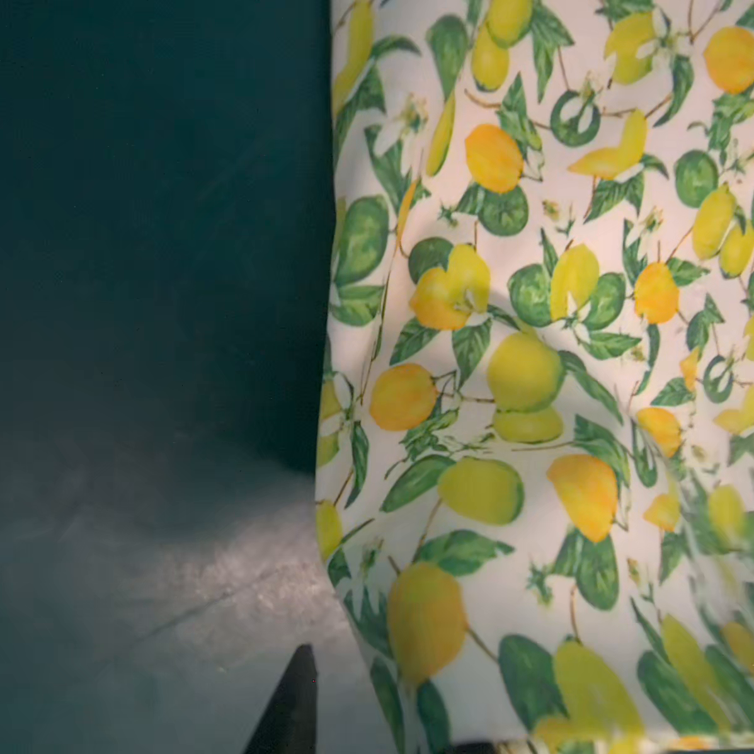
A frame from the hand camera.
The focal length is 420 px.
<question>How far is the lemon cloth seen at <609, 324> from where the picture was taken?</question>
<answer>I'd estimate 17.1 cm.</answer>
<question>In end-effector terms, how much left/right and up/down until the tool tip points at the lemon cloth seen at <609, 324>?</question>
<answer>9.6 cm to the right and 3.2 cm up.</answer>
